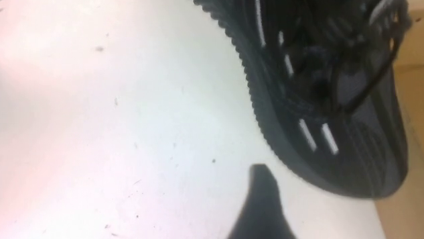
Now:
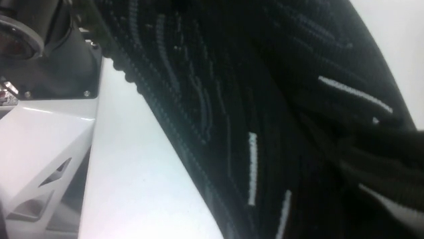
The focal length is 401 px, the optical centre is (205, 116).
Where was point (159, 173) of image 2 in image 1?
[56, 147]
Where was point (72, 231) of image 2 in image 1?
out of view
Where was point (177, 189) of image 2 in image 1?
[75, 159]
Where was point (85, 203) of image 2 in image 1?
out of view
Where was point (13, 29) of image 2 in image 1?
out of view
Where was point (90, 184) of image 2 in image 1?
out of view
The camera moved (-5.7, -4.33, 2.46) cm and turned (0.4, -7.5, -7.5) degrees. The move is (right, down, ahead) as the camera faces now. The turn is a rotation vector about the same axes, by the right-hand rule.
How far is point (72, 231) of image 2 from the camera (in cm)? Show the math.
Match in image 1: out of view, so can't triangulate
Estimated depth ≈ 43.4 cm
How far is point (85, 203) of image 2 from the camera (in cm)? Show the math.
Match in image 1: out of view, so can't triangulate
Estimated depth ≈ 43.2 cm
